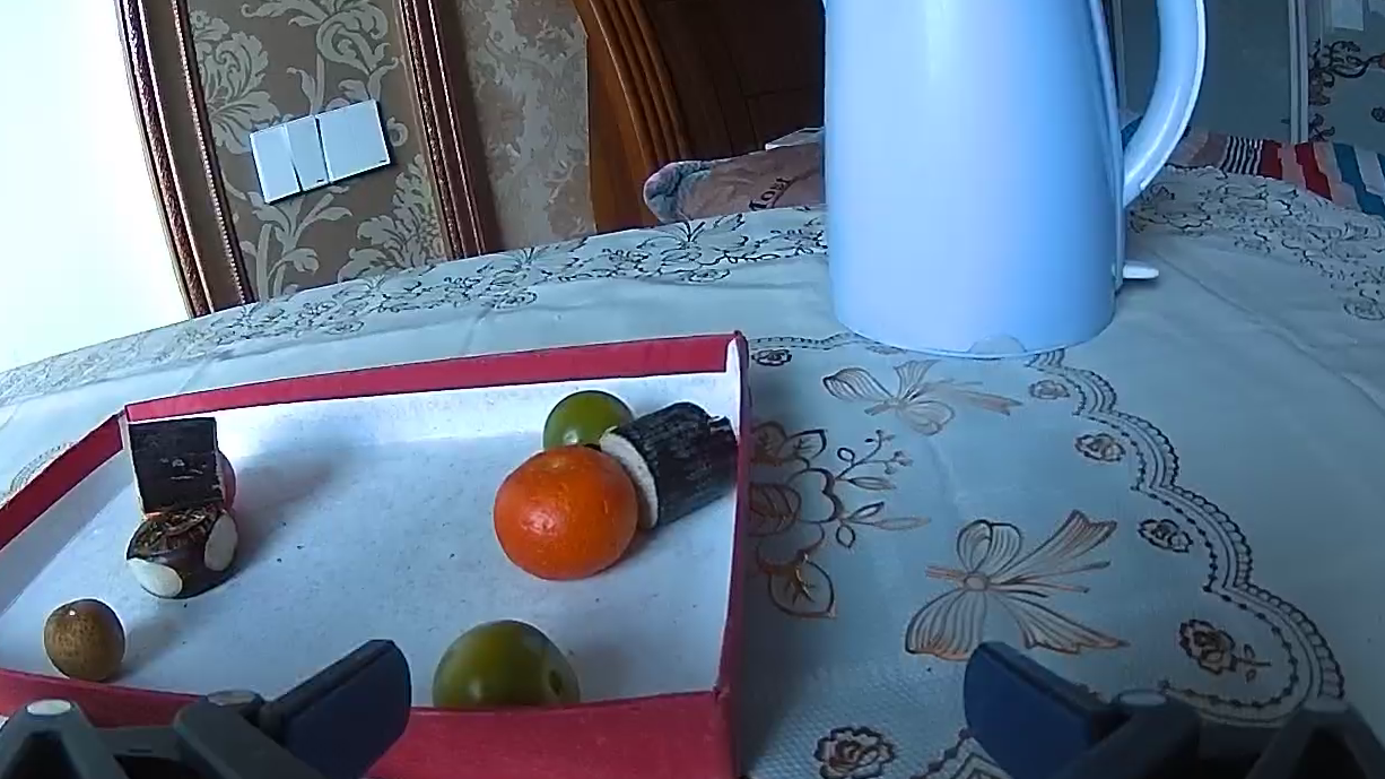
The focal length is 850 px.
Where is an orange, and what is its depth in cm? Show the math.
Pixel: (564, 514)
Endpoints: (494, 512), (637, 512)
Size in pixels = 637 - 494 = 143 px
Physical size ≈ 4.3 cm
Depth = focal length × physical size / size in pixels = 850 × 4.3 / 143 = 25.6 cm
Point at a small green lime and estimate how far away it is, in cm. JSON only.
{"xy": [501, 663], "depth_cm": 17.8}
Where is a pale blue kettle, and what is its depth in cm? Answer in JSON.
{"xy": [984, 182], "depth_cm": 33.7}
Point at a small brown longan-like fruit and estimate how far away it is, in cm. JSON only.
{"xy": [80, 637], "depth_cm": 21.3}
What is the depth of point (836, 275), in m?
0.415
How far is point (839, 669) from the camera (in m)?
0.206
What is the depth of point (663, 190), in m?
1.155
